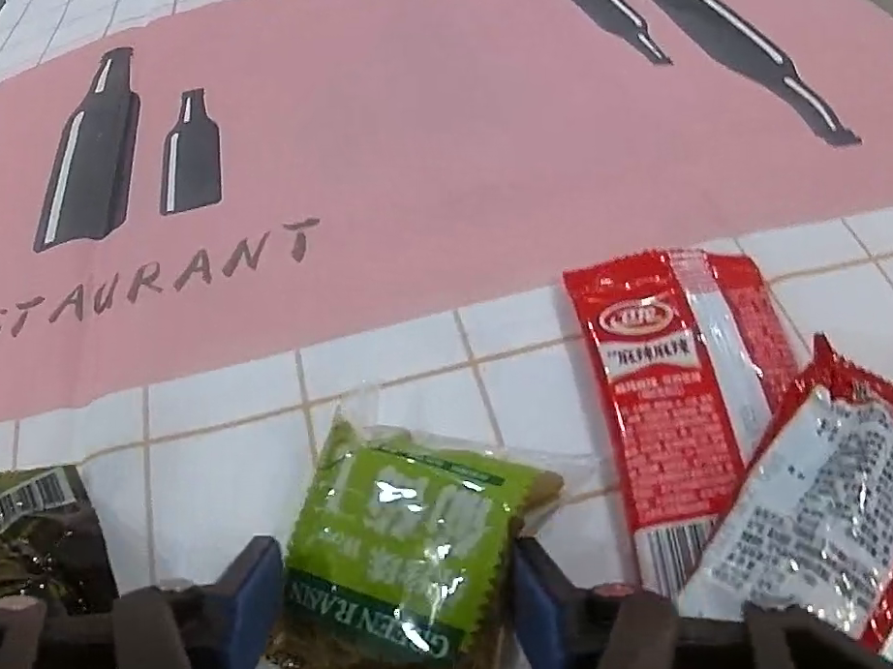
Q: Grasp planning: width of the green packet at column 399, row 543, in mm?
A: around 39 millimetres
